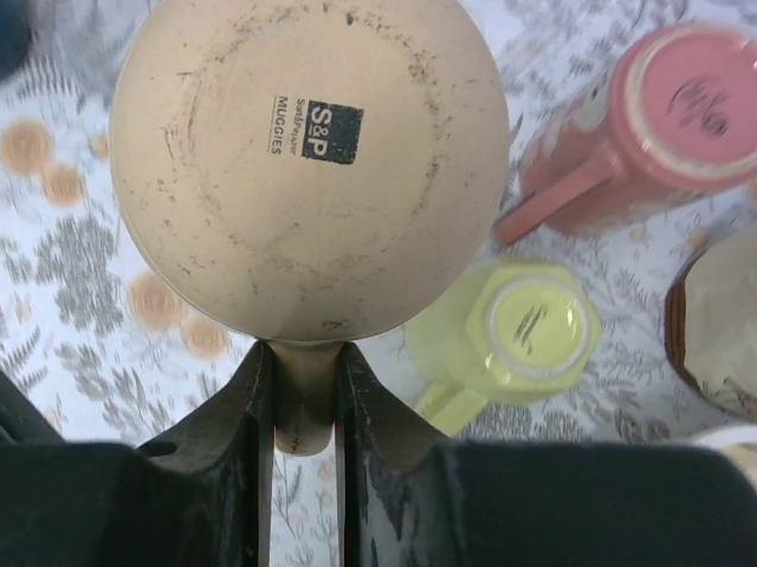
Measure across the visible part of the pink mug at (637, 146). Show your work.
Actual size ≈ 7.6 cm
Opposite edges: (611, 73), (661, 210)
Size in pixels = √((661 − 611)² + (210 − 73)²) = 146 px
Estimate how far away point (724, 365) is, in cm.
29.6
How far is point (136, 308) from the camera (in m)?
0.347
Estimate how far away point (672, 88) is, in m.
0.243
